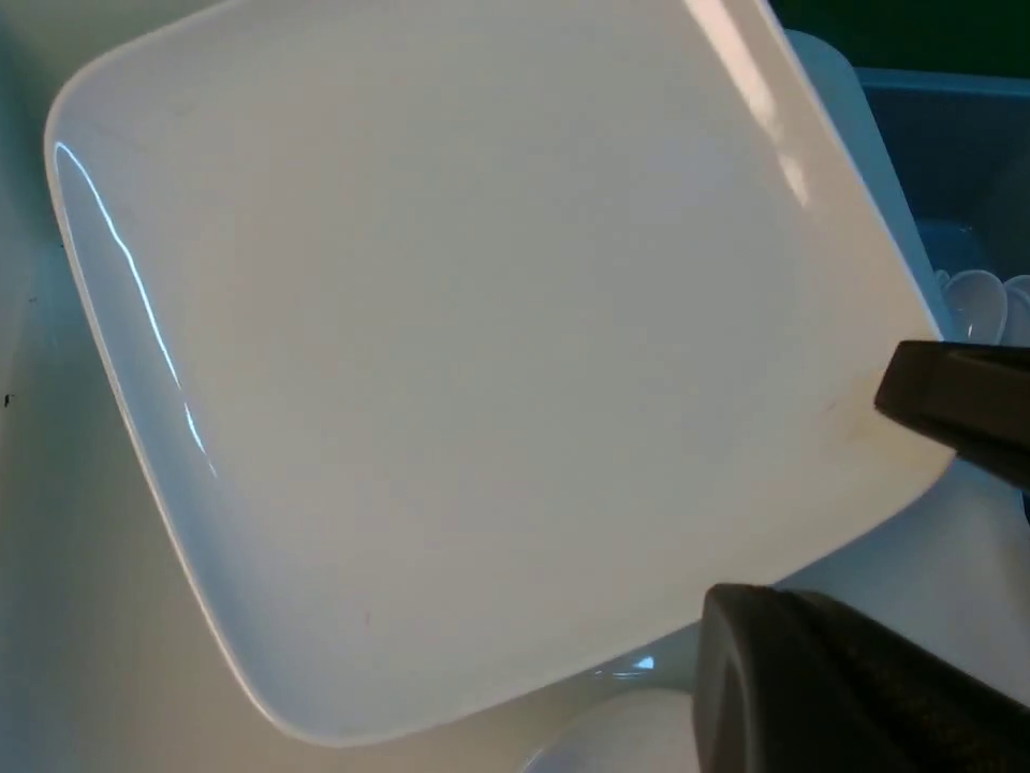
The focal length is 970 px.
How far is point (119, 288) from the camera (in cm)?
31.3
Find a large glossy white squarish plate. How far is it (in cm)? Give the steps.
Location: (471, 376)
Opposite edges: (135, 446), (848, 154)
Size in the image = √((848 - 135)² + (446 - 154)²) = 770 px
Actual size ≈ 24.2 cm
Depth = focal length · actual size / size in the image = 970 · 24.2 / 770 = 30.5 cm
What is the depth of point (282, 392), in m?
0.310
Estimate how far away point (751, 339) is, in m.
0.313
